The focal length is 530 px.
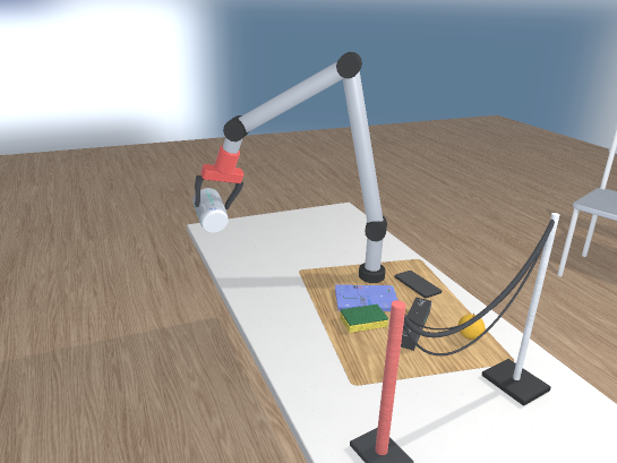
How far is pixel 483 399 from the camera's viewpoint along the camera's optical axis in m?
1.173

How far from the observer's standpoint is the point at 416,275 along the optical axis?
64.70 inches

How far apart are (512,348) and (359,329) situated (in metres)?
0.384

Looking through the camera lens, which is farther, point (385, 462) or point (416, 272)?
point (416, 272)

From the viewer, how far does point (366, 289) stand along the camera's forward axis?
1550mm

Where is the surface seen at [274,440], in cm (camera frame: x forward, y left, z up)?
(195.3, 12.6, -77.3)

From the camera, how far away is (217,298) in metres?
2.813

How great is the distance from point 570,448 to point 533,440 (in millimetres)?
67

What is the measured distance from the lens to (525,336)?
3.803ft

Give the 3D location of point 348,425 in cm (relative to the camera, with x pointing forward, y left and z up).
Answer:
(108.9, -8.1, -39.7)

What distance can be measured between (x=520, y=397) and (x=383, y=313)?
0.391m

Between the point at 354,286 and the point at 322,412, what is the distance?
0.504 meters

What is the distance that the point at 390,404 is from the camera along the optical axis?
0.952m

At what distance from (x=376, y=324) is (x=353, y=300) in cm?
12.5

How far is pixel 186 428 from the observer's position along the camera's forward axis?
1990mm

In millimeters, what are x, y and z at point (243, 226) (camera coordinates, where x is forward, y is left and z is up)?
(1950, 240, 15)

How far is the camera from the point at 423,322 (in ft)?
4.558

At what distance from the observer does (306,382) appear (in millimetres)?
1201

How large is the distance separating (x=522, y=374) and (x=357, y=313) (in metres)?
0.420
